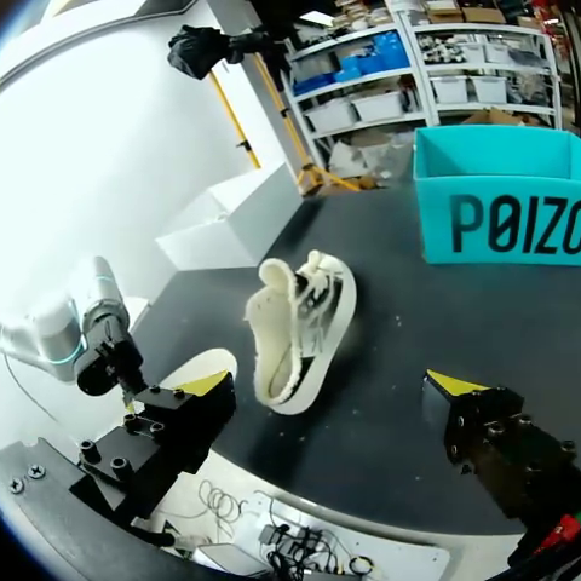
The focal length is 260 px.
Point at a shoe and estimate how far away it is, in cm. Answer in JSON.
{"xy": [299, 315], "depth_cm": 29.7}
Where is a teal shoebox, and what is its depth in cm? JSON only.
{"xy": [506, 194], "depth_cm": 26.3}
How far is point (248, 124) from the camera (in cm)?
185.4
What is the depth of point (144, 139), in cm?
113.2
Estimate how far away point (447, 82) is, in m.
1.335
